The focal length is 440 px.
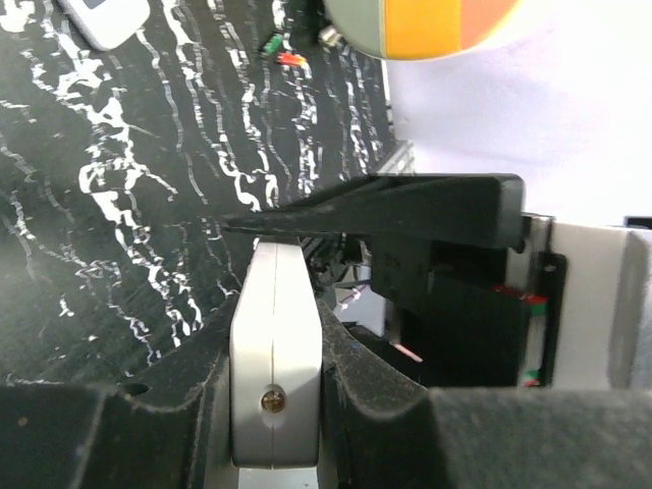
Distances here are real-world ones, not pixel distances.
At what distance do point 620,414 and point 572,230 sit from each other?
12.9cm

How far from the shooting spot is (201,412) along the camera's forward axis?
0.209 ft

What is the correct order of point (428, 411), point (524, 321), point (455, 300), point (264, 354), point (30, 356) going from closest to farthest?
point (428, 411) → point (264, 354) → point (524, 321) → point (455, 300) → point (30, 356)

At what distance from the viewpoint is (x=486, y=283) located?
166mm

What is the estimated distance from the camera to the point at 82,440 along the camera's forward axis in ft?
0.10

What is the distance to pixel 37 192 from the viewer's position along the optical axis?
28.0cm

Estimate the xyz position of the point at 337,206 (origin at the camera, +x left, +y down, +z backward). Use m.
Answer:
(-0.004, -0.015, -0.174)

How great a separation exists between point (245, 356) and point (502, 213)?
0.299ft

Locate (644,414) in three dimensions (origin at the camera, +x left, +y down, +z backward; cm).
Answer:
(-2.4, 1.3, -3.6)

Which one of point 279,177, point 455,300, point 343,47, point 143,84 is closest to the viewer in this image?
point 455,300

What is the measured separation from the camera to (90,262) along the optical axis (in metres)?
0.32

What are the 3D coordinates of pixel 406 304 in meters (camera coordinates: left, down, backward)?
(-0.036, 0.027, -0.204)

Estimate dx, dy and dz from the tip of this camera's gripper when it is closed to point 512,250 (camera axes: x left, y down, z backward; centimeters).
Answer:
(-8.1, -1.7, -1.1)

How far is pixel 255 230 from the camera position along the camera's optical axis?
7.33 inches

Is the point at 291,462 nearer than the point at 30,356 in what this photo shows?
Yes

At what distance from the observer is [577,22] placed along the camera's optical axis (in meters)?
0.62

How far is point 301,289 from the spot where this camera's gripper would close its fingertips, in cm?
3.3

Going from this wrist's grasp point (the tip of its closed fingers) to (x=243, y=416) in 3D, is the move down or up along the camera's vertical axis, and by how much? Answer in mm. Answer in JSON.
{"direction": "down", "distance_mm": 18}

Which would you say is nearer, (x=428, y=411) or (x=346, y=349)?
(x=428, y=411)

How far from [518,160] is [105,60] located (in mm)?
668

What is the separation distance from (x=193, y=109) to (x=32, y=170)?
0.15m

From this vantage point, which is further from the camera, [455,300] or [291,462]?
[455,300]

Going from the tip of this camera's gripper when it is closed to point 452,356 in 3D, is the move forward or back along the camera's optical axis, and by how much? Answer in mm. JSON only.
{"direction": "forward", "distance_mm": 30}

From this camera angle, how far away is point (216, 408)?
78 mm

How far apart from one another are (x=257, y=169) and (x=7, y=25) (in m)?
0.26

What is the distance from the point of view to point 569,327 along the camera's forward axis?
0.485 ft

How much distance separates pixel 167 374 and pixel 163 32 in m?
0.35
